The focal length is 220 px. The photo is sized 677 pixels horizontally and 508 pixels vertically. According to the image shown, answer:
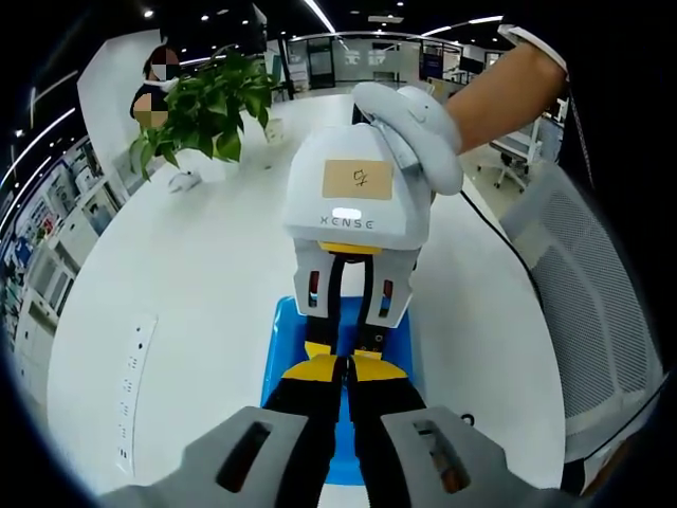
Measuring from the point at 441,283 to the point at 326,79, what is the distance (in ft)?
21.048

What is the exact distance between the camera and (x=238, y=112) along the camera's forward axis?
0.392 m

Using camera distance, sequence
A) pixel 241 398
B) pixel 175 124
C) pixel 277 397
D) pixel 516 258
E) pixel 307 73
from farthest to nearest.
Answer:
pixel 307 73, pixel 175 124, pixel 516 258, pixel 241 398, pixel 277 397

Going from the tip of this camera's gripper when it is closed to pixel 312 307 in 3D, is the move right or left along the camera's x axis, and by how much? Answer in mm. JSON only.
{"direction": "left", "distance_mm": 25}

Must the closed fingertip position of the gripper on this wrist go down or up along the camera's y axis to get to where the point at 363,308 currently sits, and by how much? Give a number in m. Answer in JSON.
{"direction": "up", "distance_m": 0.021}

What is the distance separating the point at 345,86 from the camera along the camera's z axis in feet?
15.645

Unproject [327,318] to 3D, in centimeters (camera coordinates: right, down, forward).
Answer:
(-1.1, 4.4, 15.3)

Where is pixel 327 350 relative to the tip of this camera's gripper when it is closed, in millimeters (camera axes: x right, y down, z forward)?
(-15, 12, 40)

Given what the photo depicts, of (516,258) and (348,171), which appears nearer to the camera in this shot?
(348,171)

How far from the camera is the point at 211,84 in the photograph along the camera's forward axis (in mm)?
301

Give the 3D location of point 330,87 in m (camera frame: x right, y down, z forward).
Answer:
(-0.342, -4.509, 4.770)

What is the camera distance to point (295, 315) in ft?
0.725

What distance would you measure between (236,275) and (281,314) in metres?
0.141

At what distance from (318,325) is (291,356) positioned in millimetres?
82

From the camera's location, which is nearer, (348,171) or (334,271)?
(348,171)

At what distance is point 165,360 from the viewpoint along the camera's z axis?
0.205m

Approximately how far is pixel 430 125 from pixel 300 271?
0.121 meters

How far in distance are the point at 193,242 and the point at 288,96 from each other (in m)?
1.546

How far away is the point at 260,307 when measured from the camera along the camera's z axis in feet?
0.856

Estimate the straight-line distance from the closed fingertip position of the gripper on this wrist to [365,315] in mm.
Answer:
41

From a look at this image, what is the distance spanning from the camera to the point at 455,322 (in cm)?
23.0

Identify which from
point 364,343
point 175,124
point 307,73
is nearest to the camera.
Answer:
point 364,343

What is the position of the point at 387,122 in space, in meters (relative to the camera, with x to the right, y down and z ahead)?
(0.018, -0.053, 0.076)

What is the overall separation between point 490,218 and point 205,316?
1.599ft

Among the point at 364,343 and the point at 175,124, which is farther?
the point at 175,124

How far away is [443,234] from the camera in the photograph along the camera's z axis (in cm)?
32.3

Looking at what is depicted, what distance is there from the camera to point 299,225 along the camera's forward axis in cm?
8.5
